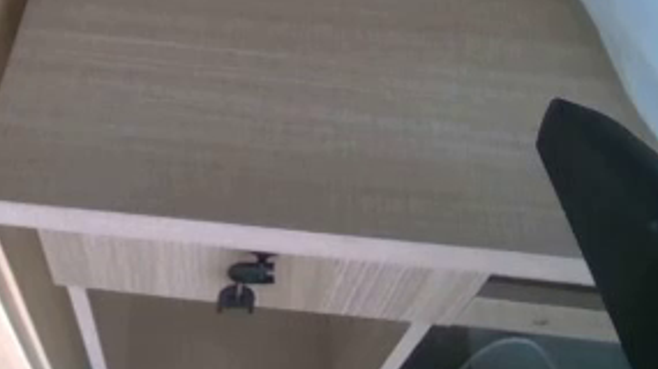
Distance from camera: which is greater, the point at (232, 298) or the point at (114, 314)? Reply in plain English.
Answer: Comparing the point at (114, 314) and the point at (232, 298), the more distant object is the point at (114, 314).
What is the depth value of the point at (398, 1)? No need to be exact. Reply in plain English.
Answer: In camera coordinates, the point at (398, 1) has a depth of 22 inches.
Check whether the distance from the camera to the point at (169, 204) is below 9.6 inches. Answer yes or no.
Answer: no
Ranking the point at (347, 337) and the point at (81, 264) by distance from the camera, which comes out farther? Reply in plain English.
Answer: As for the point at (347, 337) and the point at (81, 264), the farther away is the point at (347, 337).
please estimate depth for the point at (197, 28)
No need to be exact. Reply in plain English.
Answer: Judging by eye, the point at (197, 28) is 20 inches from the camera.
